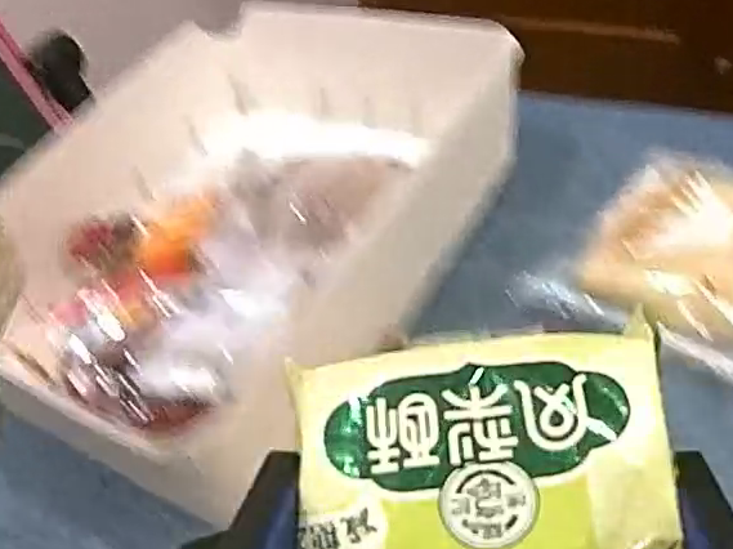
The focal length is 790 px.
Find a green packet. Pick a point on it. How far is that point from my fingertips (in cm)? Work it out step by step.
Where the fingertips would meet: at (488, 480), depth ≈ 12.9 cm
Green packet: at (513, 459), depth ≈ 10.9 cm
Ahead = object depth − fingertip depth = 10.9 − 12.9 = -2.0 cm
Right of the fingertips ≈ 0.3 cm
Down from the fingertips ≈ -0.9 cm
Straight-line distance = √(ahead² + right² + down²) = √((-2.0)² + 0.3² + (-0.9)²) = 2.2 cm
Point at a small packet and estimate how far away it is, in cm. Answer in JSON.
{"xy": [698, 244], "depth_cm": 38.3}
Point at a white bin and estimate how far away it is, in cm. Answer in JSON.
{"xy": [427, 75], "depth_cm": 49.5}
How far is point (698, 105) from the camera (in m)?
1.611
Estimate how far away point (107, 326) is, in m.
0.359
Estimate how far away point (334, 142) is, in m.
0.540
